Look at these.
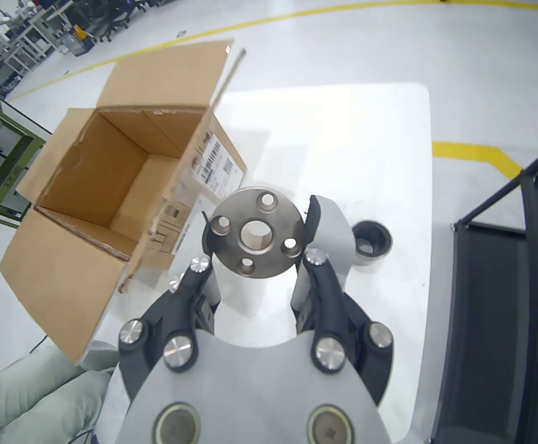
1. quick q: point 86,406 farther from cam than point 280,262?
yes
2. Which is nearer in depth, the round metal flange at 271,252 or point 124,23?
the round metal flange at 271,252
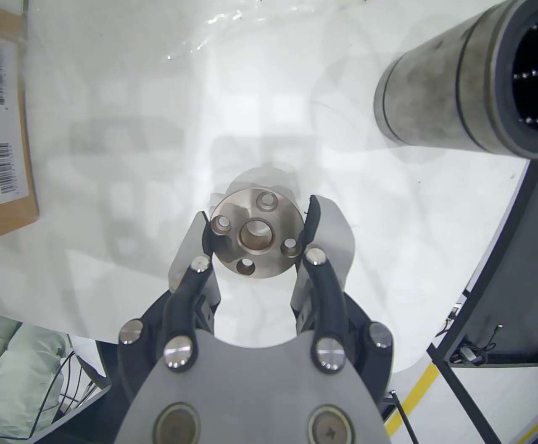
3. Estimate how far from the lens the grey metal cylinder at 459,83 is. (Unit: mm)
about 57 millimeters
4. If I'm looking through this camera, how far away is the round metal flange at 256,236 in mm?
about 112 millimeters
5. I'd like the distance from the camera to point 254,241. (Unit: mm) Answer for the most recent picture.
about 112 millimeters
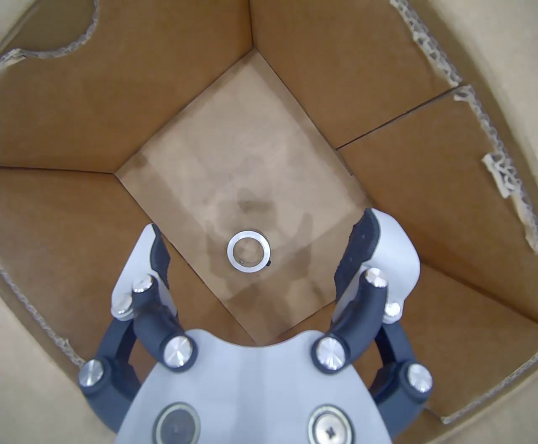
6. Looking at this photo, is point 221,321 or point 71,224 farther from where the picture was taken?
point 221,321
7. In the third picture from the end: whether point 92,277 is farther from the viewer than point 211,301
yes
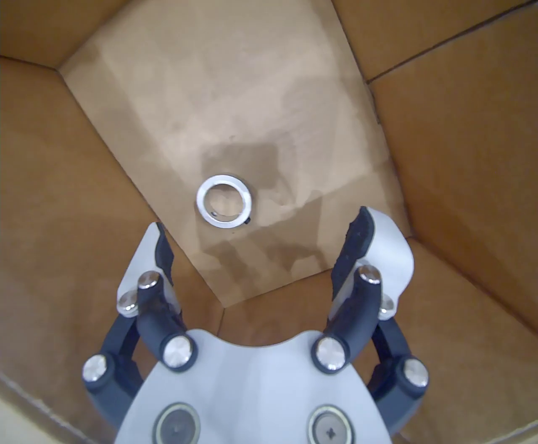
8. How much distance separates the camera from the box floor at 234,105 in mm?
about 161 millimeters
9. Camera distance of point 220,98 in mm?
about 160 millimeters
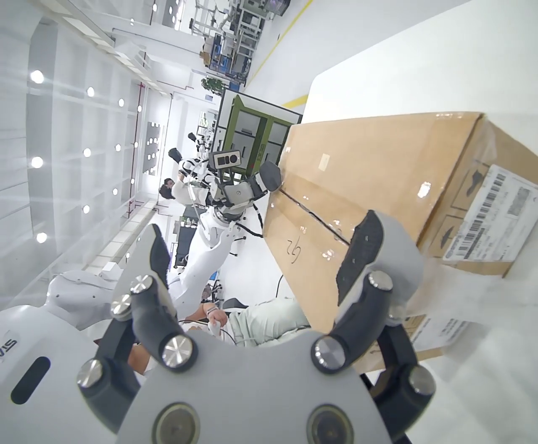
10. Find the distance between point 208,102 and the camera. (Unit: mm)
about 6077 millimeters
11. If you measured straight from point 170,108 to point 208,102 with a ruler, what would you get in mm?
about 1207 millimeters
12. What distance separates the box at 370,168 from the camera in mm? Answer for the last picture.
about 183 millimeters
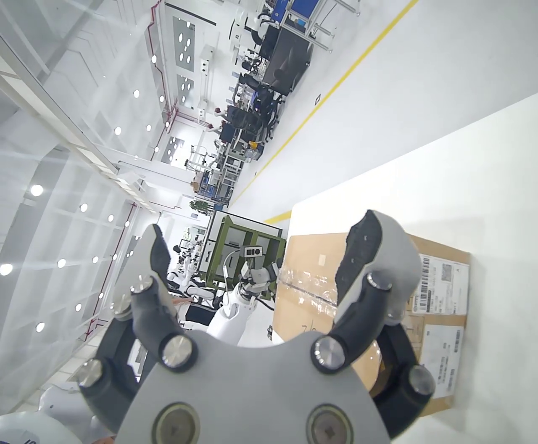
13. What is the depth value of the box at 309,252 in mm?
about 441 millimeters
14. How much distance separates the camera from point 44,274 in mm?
about 3975 millimeters
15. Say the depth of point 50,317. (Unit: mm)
about 4172 millimeters
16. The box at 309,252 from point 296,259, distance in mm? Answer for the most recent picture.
about 56 millimeters
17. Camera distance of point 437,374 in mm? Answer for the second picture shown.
about 1011 millimeters
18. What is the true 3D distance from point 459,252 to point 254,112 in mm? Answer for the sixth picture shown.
about 4514 millimeters
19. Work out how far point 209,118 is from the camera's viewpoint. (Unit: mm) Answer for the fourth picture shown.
about 166 millimeters
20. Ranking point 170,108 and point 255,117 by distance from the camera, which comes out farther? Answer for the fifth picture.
point 170,108
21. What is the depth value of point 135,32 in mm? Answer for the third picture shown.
about 103 millimeters
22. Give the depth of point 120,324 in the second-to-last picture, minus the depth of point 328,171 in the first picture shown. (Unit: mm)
-298 millimeters
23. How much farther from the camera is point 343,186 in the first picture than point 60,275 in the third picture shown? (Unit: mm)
225 millimeters
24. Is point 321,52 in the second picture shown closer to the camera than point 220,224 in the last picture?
yes
